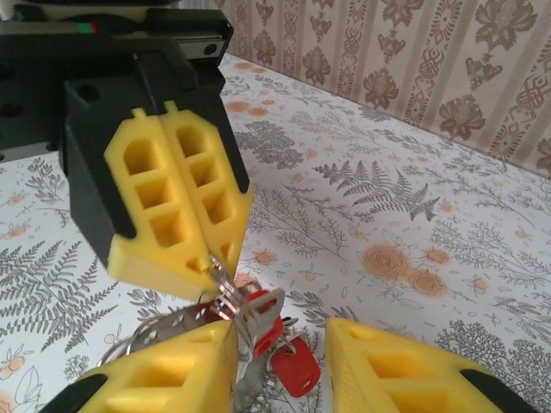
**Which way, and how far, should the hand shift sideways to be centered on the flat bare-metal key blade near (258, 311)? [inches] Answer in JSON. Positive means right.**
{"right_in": -0.3}

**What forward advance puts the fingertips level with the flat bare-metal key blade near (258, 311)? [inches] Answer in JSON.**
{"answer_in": 1.1}

